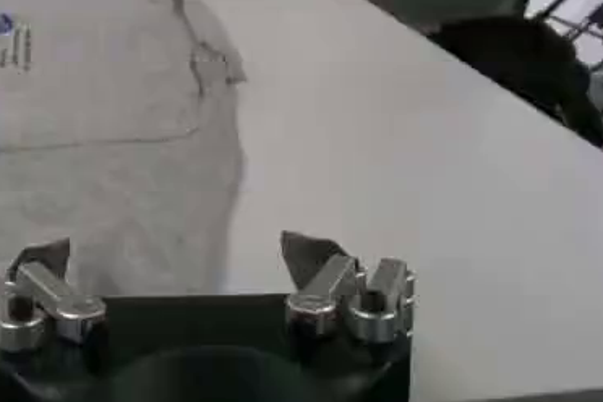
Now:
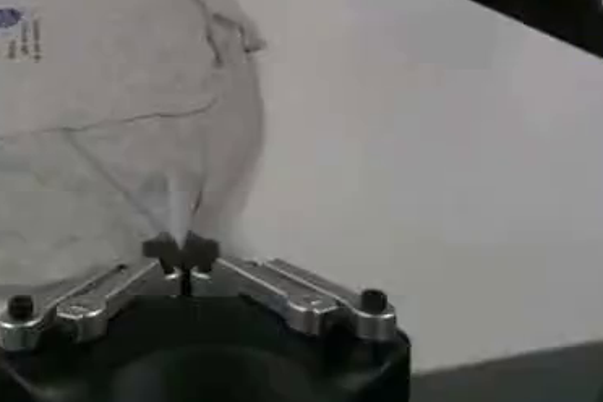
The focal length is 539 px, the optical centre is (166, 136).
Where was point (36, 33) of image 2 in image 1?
[27, 43]
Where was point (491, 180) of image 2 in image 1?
[441, 232]
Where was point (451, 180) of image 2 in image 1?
[403, 229]
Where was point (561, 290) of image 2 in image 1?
[488, 343]
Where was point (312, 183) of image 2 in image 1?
[274, 220]
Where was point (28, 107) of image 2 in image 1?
[13, 119]
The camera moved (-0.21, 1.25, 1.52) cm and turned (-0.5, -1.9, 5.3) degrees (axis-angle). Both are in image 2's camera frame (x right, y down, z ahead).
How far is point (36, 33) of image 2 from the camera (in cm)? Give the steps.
Same point in image 1: (27, 43)
Lens distortion: small
Corrected for the turn = (27, 43) rotated by (0.5, 1.9, -5.3) degrees = (38, 51)
Parallax in y = 51 - 33 = 18 px
Pixels from centre = 51 - 136 = -85 px
Depth = (focal length * move down - pixels from centre * move ahead) / parallax = (539 * 1.25 - (-85) * 1.52) / 18 = (673.75 - (-129.2)) / 18 = 802.95 / 18 = 44.6 cm
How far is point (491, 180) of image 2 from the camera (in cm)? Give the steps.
Same point in image 1: (441, 232)
Lens distortion: small
Corrected for the turn = (441, 232) rotated by (0.5, 1.9, -5.3) degrees = (471, 202)
Parallax in y = 202 - 180 = 22 px
Pixels from centre = 202 - 136 = 66 px
Depth = (focal length * move down - pixels from centre * move ahead) / parallax = (539 * 1.25 - 66 * 1.52) / 22 = (673.75 - 100.32) / 22 = 573.43 / 22 = 26.1 cm
